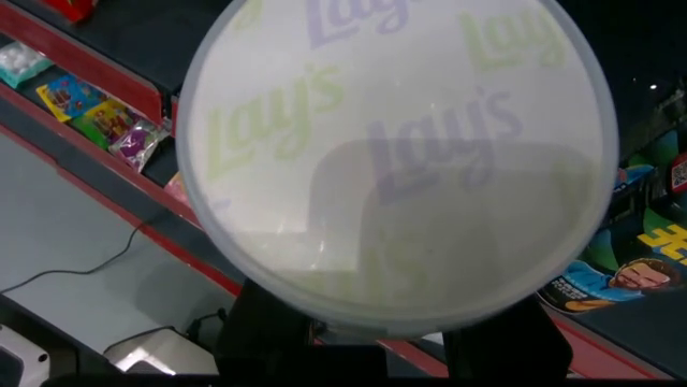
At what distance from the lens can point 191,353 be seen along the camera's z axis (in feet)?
2.994

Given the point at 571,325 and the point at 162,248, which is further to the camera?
the point at 162,248

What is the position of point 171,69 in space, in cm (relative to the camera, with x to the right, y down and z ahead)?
(-20.2, -14.6, 41.6)

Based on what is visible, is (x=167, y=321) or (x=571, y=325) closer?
(x=571, y=325)

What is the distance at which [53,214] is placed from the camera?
4.122ft

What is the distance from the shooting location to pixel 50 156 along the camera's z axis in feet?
4.071

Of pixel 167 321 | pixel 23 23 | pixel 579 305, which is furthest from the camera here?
pixel 167 321

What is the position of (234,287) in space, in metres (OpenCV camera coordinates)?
(-0.352, 0.300, 1.150)

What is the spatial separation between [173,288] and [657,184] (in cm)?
127.3

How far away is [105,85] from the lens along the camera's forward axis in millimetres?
426

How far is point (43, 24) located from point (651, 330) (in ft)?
2.335

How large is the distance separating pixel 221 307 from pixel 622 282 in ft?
3.652

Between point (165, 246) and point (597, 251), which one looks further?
point (165, 246)

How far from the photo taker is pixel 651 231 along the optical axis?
210 millimetres

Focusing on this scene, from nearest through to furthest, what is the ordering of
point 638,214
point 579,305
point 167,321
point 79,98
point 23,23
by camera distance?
point 638,214 < point 579,305 < point 23,23 < point 79,98 < point 167,321

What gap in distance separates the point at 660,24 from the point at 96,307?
1476mm

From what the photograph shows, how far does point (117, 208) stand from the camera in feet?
3.959

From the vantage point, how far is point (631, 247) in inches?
8.72

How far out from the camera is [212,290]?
1.187 m

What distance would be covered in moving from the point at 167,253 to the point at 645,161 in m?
1.285

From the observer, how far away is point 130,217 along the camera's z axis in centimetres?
119.3

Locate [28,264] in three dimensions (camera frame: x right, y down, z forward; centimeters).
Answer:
(-105.1, 23.4, 119.1)

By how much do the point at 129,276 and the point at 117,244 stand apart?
0.414ft
